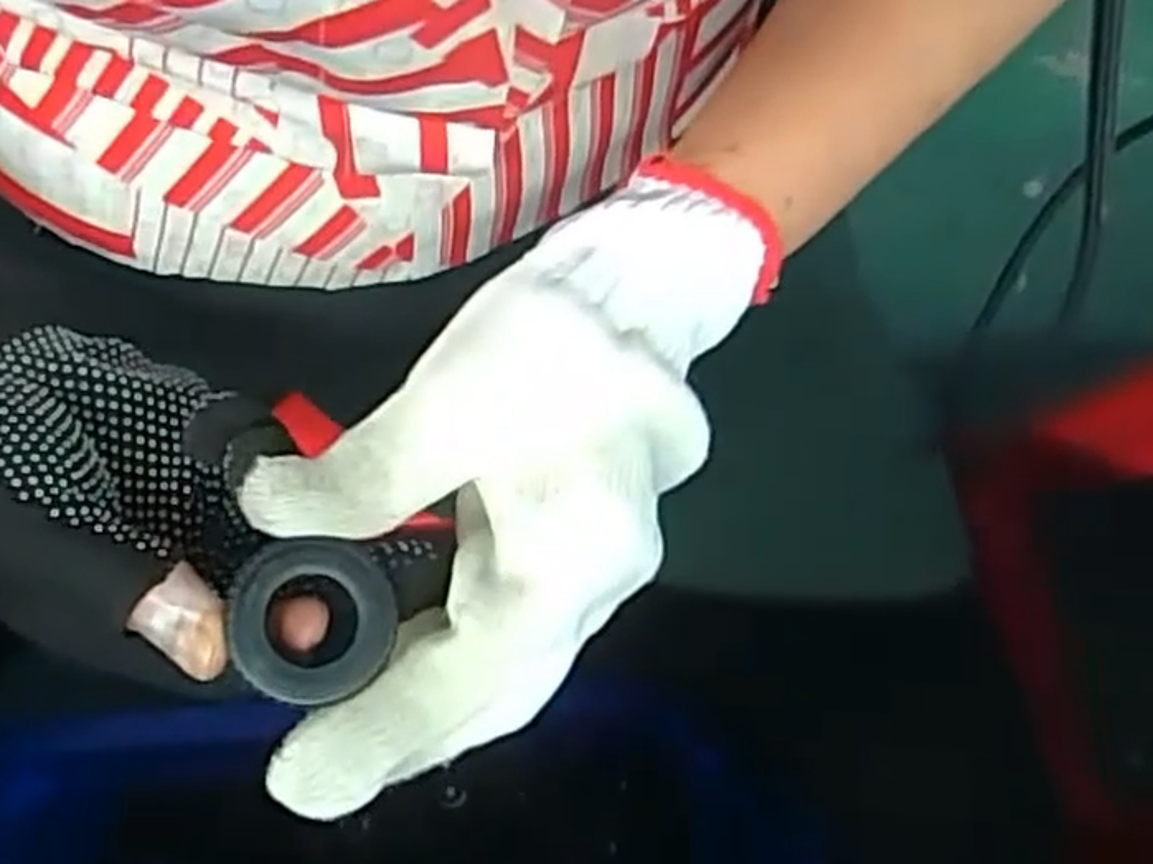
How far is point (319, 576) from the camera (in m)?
0.249
